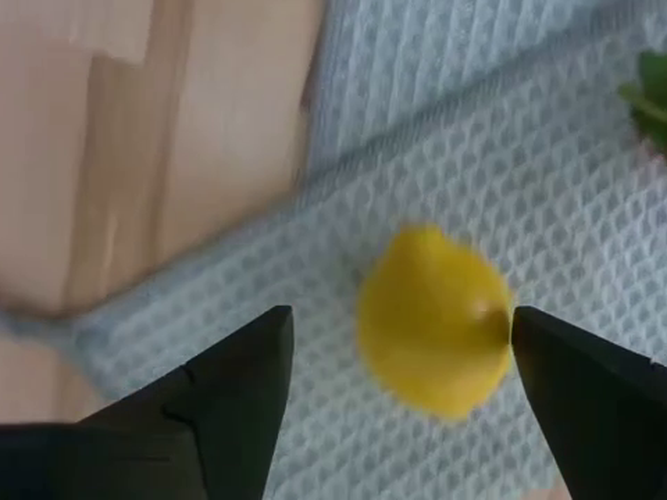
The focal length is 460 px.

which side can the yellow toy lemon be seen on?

Right

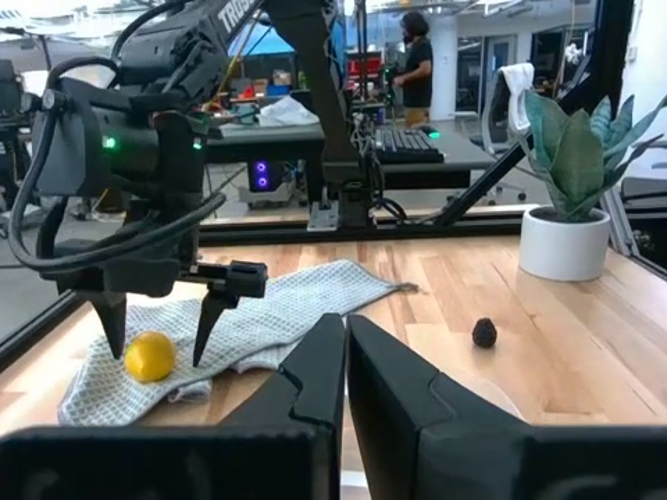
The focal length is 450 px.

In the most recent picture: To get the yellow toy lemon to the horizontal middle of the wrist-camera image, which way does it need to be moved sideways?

Right

